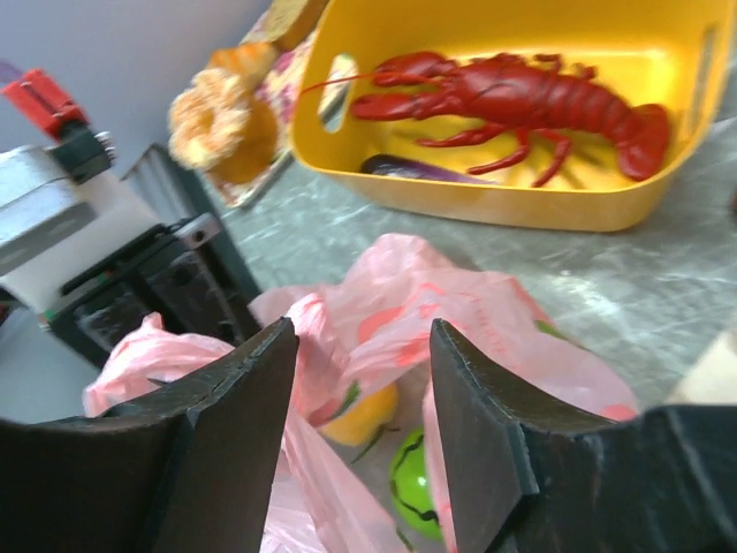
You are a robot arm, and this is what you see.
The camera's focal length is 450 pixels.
Getting the red lobster at <518, 97> to the yellow-orange fruit at <363, 418> means moving it which way on screen, right or left?
1: right 2: left
Answer:
2
Toward the green ball-like fruit at <415, 485>, how far does the yellow-orange fruit at <363, 418> need to go in each camera direction: left/right, up/down, forward/back?
1: 3.8 cm right, 2.8 cm down, 6.1 cm back 2: 3.8 cm left, 2.8 cm down, 6.1 cm back 3: 3.8 cm right, 2.8 cm up, 6.1 cm back 4: 3.8 cm left, 2.8 cm up, 6.1 cm back
Answer:
1
If the yellow-orange fruit at <363, 418> stays put, which way does the yellow tub at <484, 202> go to reach it, right or left?
1: left 2: right
Answer:
1
If someone slid the yellow-orange fruit at <363, 418> over to the yellow tub at <484, 202>, would it travel up or down in the frame?
1: up 2: down
Answer:
1
For reaching the yellow-orange fruit at <363, 418>, does the red lobster at <518, 97> go up or down in the picture?
1: down 2: up
Answer:
1
Advancing 16 cm: do the gripper fingertips pass the red lobster at <518, 97>?
1: Yes 2: No
Answer:
2
